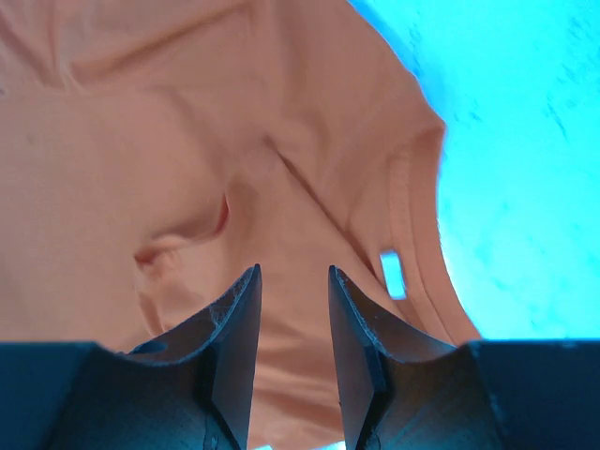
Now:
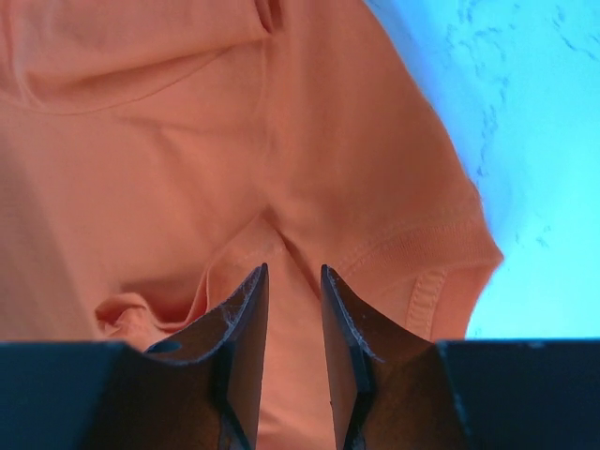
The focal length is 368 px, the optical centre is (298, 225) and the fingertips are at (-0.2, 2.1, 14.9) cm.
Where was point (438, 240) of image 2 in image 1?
[395, 127]
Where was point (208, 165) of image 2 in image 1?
[215, 112]
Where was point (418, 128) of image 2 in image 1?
[364, 40]
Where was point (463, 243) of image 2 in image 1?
[414, 125]
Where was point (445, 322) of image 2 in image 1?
[419, 199]
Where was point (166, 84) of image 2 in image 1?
[176, 54]
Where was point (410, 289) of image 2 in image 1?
[386, 176]
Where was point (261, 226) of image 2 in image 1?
[262, 151]
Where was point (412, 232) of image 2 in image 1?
[376, 123]
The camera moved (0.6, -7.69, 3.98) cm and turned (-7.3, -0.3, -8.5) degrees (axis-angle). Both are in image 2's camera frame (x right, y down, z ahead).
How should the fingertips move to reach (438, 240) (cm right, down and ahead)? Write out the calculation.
In image 1: (395, 127)
Lens distortion: small
Corrected for the turn = (395, 127) rotated by (7.3, 0.3, 8.5) degrees = (419, 91)
Disparity in y = 91 - 240 = -149 px
Pixels from centre = 91 - 225 = -134 px
Depth = (focal length * move down - pixels from centre * move ahead) / disparity = (368 * (-7.69) - (-134) * 3.98) / (-149) = (-2829.92 - (-533.32)) / (-149) = -2296.6 / (-149) = 15.4 cm
Right of the camera = (x - centre x) * depth / focal length = (438 - 298) * 15.4 / 368 = 5.9 cm
Down from the camera = (y - centre y) * depth / focal length = (240 - 225) * 15.4 / 368 = 0.6 cm
From the fingertips = (right, down, depth) - fingertips = (5.9, 0.6, 15.4) - (-0.2, 2.1, 14.9) = (6.1, -1.5, 0.5) cm
Between the fingers? no
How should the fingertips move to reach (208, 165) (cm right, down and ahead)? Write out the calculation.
In image 1: (215, 112)
Lens distortion: small
Corrected for the turn = (215, 112) rotated by (7.3, 0.3, 8.5) degrees = (235, 47)
Disparity in y = 47 - 165 = -118 px
Pixels from centre = 47 - 225 = -178 px
Depth = (focal length * move down - pixels from centre * move ahead) / disparity = (368 * (-7.69) - (-178) * 3.98) / (-118) = (-2829.92 - (-708.44)) / (-118) = -2121.48 / (-118) = 18.0 cm
Right of the camera = (x - centre x) * depth / focal length = (208 - 298) * 18.0 / 368 = -4.4 cm
Down from the camera = (y - centre y) * depth / focal length = (165 - 225) * 18.0 / 368 = -2.9 cm
From the fingertips = (right, down, depth) - fingertips = (-4.4, -2.9, 18.0) - (-0.2, 2.1, 14.9) = (-4.2, -5.0, 3.1) cm
Between the fingers? no
